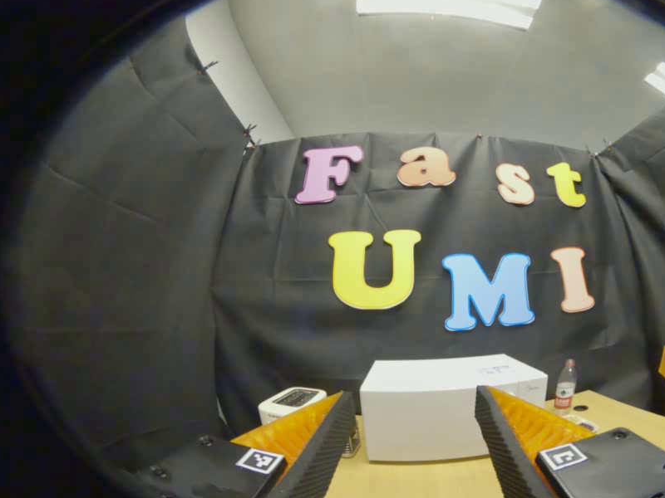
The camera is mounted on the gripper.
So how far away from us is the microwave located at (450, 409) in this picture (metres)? 0.430
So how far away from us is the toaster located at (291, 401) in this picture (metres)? 0.624
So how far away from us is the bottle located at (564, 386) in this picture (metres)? 0.473
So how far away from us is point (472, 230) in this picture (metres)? 0.958
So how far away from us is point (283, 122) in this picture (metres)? 2.580
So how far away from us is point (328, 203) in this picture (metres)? 1.148
